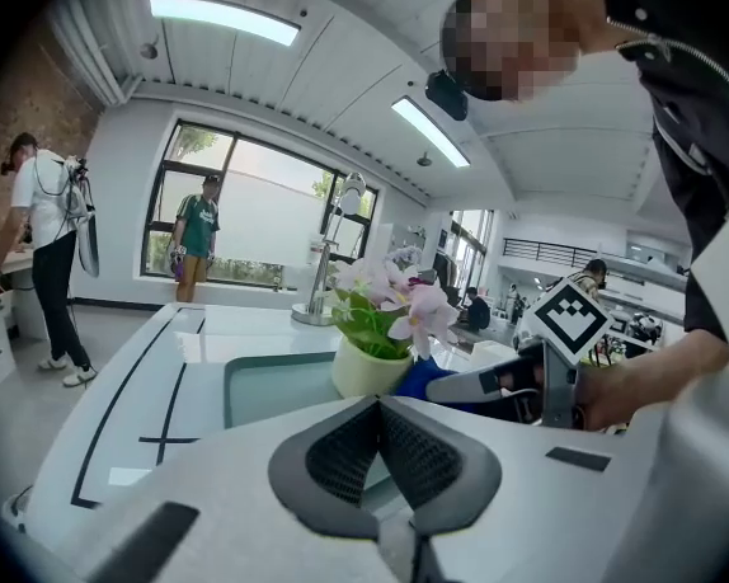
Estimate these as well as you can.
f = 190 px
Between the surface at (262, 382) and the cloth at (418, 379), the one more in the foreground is the cloth at (418, 379).
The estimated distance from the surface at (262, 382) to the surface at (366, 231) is 3.72 m.
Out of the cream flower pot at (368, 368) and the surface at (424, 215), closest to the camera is the cream flower pot at (368, 368).
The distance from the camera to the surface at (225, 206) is 2.32 m.
